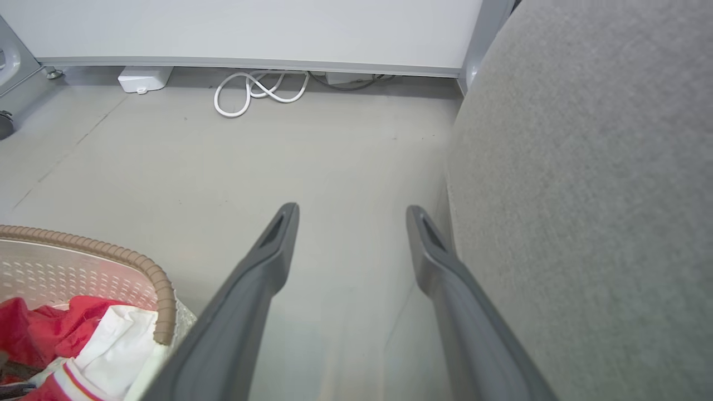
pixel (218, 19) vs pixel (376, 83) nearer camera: pixel (218, 19)
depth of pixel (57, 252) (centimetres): 21.8
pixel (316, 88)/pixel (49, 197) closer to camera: pixel (49, 197)
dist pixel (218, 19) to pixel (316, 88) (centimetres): 22.3
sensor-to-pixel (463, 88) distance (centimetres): 51.9
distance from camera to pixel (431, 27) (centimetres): 47.7
